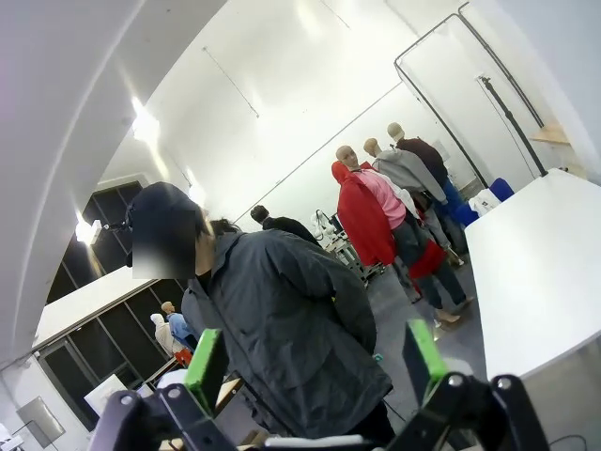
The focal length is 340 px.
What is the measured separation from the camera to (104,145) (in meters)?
1.861

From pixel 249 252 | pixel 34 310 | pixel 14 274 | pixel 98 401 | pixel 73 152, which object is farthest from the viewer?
pixel 98 401

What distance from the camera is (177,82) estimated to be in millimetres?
5441

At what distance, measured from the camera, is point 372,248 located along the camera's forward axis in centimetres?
244.7

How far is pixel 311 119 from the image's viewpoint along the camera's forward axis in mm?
5408

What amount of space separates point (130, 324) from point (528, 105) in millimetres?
7786

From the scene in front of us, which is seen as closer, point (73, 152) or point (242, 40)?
point (73, 152)

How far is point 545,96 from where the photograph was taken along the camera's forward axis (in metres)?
1.100

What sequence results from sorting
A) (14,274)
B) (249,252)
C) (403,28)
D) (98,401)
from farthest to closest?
(403,28), (98,401), (14,274), (249,252)

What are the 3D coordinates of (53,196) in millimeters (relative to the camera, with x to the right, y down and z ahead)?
(-1677, -265, 1859)

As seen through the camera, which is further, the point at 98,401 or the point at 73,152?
the point at 98,401

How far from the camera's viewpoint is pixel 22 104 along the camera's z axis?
3.516 feet

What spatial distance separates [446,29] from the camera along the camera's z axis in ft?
9.488

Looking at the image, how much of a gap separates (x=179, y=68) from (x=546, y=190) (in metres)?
5.920

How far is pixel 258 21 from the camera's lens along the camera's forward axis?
491.9 cm

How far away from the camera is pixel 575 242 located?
2.435 feet

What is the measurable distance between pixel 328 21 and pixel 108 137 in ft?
15.192

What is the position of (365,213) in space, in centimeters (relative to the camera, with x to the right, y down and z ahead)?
(46.8, -15.9, 239.6)

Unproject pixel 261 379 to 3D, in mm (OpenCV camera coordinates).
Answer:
(-104, 380, 840)

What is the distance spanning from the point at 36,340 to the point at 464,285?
6658 mm

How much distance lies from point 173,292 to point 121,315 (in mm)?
1298

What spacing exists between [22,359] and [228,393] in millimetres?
6176

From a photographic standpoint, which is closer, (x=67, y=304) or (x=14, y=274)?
(x=14, y=274)
